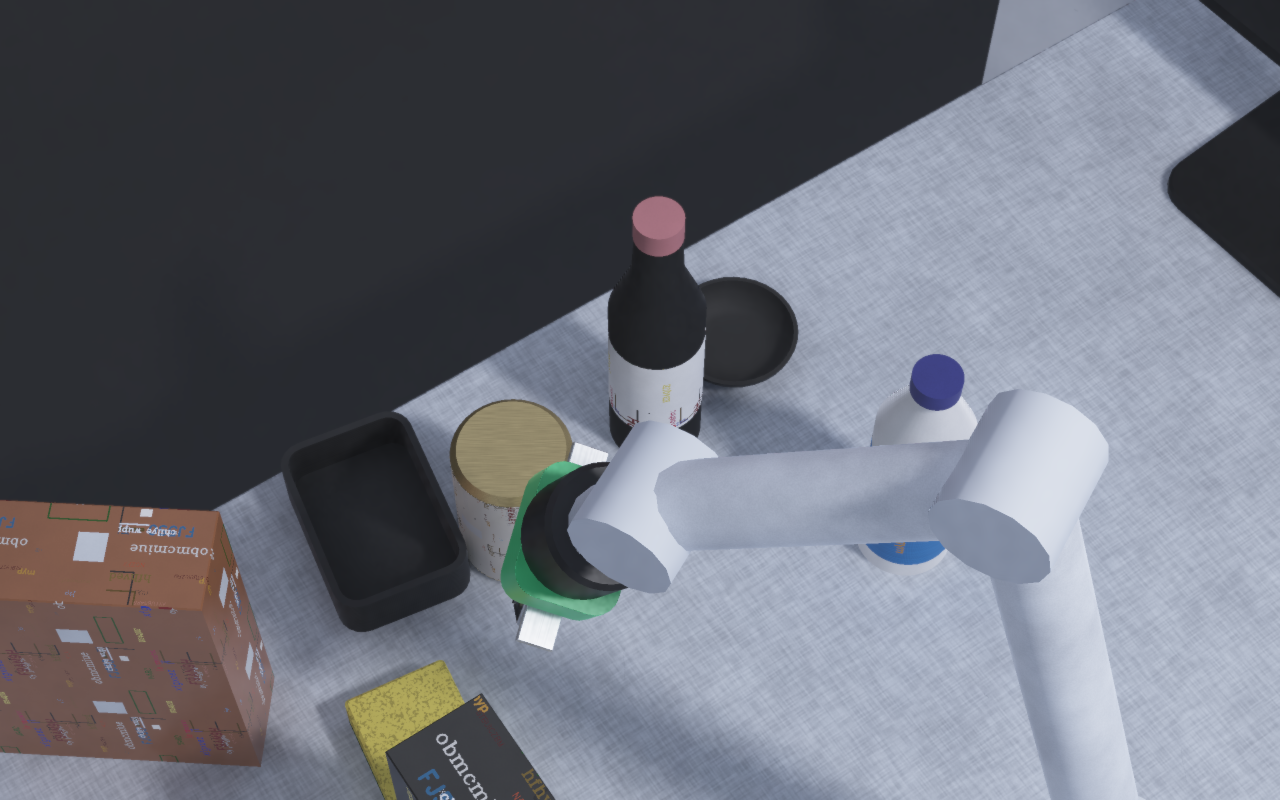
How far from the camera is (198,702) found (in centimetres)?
126.1

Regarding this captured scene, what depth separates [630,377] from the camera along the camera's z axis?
4.489 ft

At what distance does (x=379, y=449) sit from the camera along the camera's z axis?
4.762 ft

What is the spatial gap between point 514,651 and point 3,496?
0.71 metres

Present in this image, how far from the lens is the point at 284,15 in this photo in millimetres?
1661

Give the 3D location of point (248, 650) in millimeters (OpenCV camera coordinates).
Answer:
(-226, 144, 1285)

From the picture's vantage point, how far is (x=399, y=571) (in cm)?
140.6

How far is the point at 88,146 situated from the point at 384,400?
575 millimetres

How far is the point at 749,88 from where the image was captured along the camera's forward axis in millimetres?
2126

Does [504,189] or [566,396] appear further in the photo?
[504,189]

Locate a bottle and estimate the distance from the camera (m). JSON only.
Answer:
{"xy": [656, 328], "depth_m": 1.322}

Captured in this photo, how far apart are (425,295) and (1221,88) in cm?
77.7

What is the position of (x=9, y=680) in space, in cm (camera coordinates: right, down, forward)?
(-35.3, 15.7, 124.9)

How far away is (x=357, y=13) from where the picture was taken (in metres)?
1.71

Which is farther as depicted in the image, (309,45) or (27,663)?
(309,45)

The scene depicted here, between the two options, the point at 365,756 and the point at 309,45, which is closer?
the point at 365,756

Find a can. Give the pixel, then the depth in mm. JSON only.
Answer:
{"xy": [500, 472], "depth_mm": 1321}

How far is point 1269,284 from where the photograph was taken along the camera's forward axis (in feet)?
4.98

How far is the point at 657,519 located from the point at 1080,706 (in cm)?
21.0
